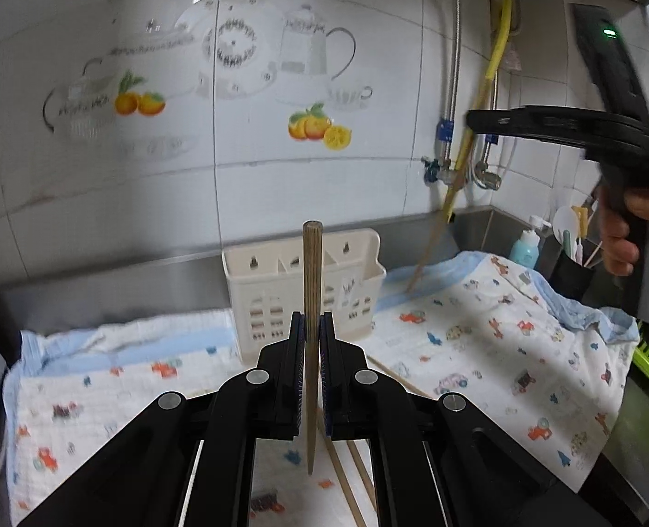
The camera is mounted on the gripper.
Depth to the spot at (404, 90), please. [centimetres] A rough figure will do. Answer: 39 centimetres
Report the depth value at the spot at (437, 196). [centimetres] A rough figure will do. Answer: 55 centimetres
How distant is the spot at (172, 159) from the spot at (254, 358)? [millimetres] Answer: 272 millimetres
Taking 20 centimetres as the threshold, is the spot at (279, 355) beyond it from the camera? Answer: no
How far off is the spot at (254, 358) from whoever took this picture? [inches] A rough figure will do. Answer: 14 inches
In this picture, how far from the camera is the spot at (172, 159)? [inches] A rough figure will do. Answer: 12 inches
